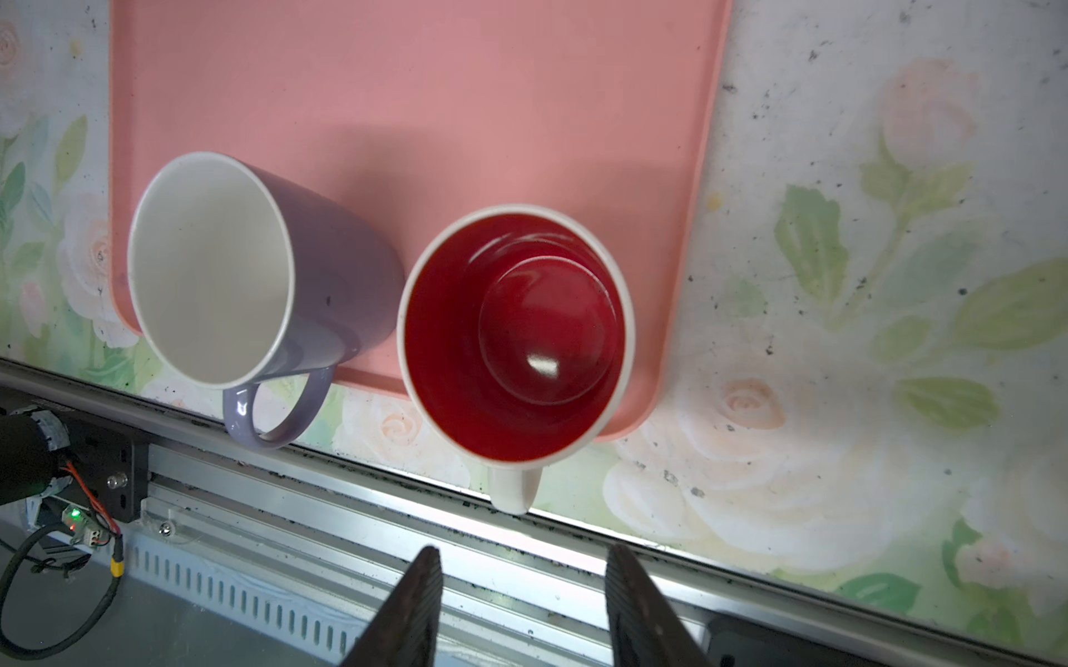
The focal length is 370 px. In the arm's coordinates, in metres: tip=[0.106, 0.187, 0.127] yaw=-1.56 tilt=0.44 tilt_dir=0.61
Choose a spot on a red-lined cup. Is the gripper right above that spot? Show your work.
Red-lined cup: pixel (517, 309)
Spot straight below the gripper: (574, 426)
Offset right in the picture ≈ -0.031 m
Offset up in the picture ≈ 0.061 m
Picture right, in the arm's axes = (cos(yaw), sin(yaw)) = (cos(-1.56), sin(-1.56)) = (0.011, -1.000)
Picture up, in the arm's axes = (-sin(yaw), cos(yaw)) = (1.000, 0.011)
Move = offset right × picture right + offset up × picture up = -0.031 × (0.011, -1.000) + 0.061 × (1.000, 0.011) = (0.061, 0.032) m
Goal = tip + move = (0.106, 0.187) + (0.061, 0.032) = (0.167, 0.219) m
Distance to move = √(0.061² + 0.032²) = 0.069 m
Lined up (within 0.02 m)? 0.069 ≥ 0.02, so no
